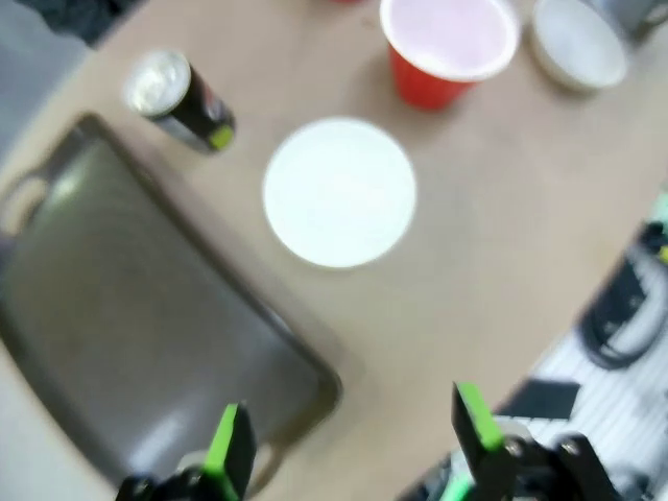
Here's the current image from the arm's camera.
**Question:** How far from the camera would you say the surface at (60, 126) is? A rough figure will do.
**Answer:** 30 cm

**Question:** Give the range difference of the surface at (44, 276) relative to the surface at (472, 26). A rough figure will do.
**Answer:** 7 cm

**Question:** Where along the depth axis is the surface at (225, 474), counting from the camera? A rough figure will do.
**Answer:** 9 cm

**Question:** Please tell me the depth of the surface at (490, 136) as seen from the camera. A rough figure will do.
**Answer:** 34 cm

**Question:** Depth to the surface at (485, 37), please. A rough figure will do.
**Answer:** 23 cm

**Question:** how far away is the surface at (537, 109) from the camera in this shot
A rough figure will do.
**Answer:** 34 cm

